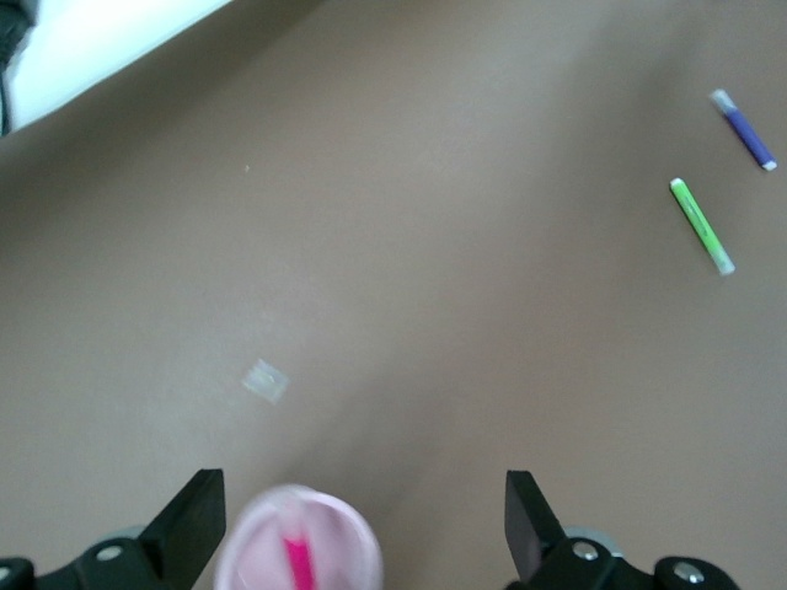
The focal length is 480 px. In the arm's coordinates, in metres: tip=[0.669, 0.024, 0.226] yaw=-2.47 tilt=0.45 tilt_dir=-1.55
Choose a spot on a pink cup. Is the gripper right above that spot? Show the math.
Pink cup: at (257, 554)
Spot straight below the gripper: (304, 453)
Gap right in the picture: about -0.034 m
Gap up in the picture: about -0.061 m
Picture right, in the arm's axes = (cos(yaw), sin(yaw)) = (cos(-2.47), sin(-2.47)) = (-0.783, -0.622)
Picture up, in the arm's axes = (-sin(yaw), cos(yaw)) = (0.622, -0.783)
Move = gap right * picture right + gap up * picture up = -0.034 * (-0.783, -0.622) + (-0.061) * (0.622, -0.783) = (-0.011, 0.069) m
New position = tip + move = (0.669, 0.024) + (-0.011, 0.069) = (0.658, 0.093) m
Length of the move = sqrt((-0.011)^2 + 0.069^2) = 0.070 m
Lined up (within 0.02 m)? 0.070 >= 0.02, so no
